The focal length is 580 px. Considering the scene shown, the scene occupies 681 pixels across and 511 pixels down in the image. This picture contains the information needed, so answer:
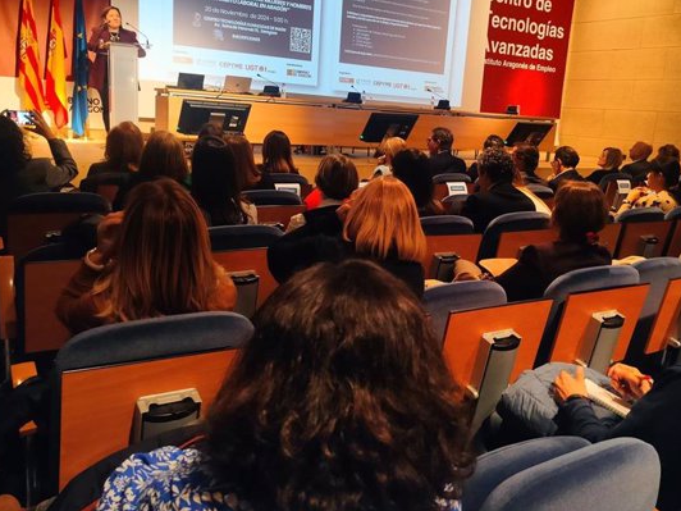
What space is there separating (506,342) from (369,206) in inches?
26.0

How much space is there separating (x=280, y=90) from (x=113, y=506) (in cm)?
723

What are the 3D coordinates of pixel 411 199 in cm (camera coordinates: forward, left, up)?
(209, -26, 21)

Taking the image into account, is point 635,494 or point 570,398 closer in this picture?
point 635,494

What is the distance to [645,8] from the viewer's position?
354 inches

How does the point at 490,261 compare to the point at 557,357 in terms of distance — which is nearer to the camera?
the point at 557,357

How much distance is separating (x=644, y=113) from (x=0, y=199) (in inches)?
368

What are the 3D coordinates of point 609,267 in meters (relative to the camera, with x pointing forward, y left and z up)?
(2.12, -1.00, -0.04)

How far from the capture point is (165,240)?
1568 millimetres

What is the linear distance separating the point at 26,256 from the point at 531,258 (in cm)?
186

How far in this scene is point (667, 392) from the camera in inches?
48.9

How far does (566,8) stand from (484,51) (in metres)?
2.11

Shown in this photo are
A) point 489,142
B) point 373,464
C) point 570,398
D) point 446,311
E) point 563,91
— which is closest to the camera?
point 373,464

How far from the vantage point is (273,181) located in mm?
3897

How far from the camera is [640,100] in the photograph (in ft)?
30.2

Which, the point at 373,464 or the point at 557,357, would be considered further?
the point at 557,357

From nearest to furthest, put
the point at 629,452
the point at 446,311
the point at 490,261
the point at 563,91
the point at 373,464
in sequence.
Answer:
the point at 373,464, the point at 629,452, the point at 446,311, the point at 490,261, the point at 563,91

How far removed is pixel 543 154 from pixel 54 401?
32.5 feet

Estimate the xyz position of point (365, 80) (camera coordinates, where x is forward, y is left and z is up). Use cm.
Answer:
(823, -36, 253)

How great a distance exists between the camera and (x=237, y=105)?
257 inches

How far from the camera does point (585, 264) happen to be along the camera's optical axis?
7.45 feet

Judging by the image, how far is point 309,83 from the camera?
7.85 m

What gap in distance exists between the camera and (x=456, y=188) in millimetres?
4444
